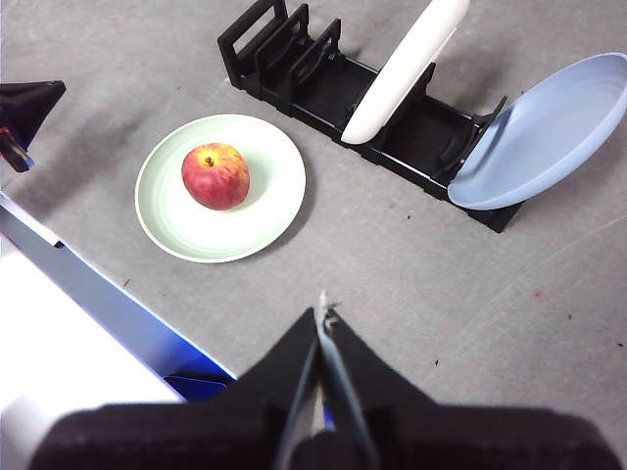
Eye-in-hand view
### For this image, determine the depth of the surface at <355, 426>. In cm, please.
About 8.0 centimeters.

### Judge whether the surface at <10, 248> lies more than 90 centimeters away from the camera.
No.

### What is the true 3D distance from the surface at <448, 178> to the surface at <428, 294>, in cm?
About 13.4 centimeters.

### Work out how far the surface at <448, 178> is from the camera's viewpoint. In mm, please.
About 503 millimeters.

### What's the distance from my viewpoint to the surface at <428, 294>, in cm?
About 47.6 centimeters.

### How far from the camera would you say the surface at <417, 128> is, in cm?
About 55.4 centimeters.

